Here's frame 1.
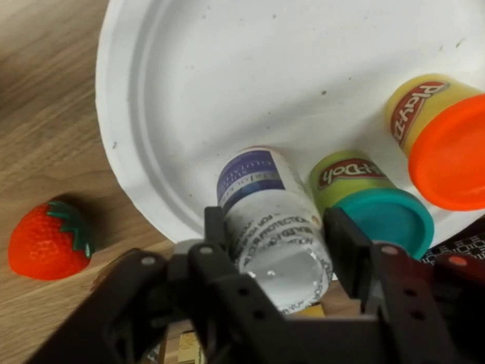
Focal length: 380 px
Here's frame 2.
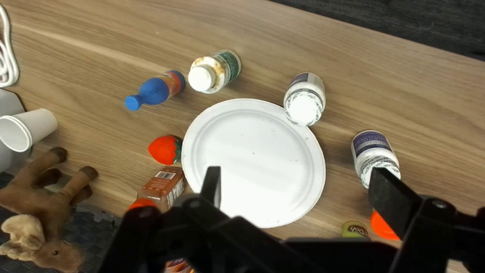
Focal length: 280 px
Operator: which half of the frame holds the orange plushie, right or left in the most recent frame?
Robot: left
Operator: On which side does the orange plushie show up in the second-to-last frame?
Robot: left
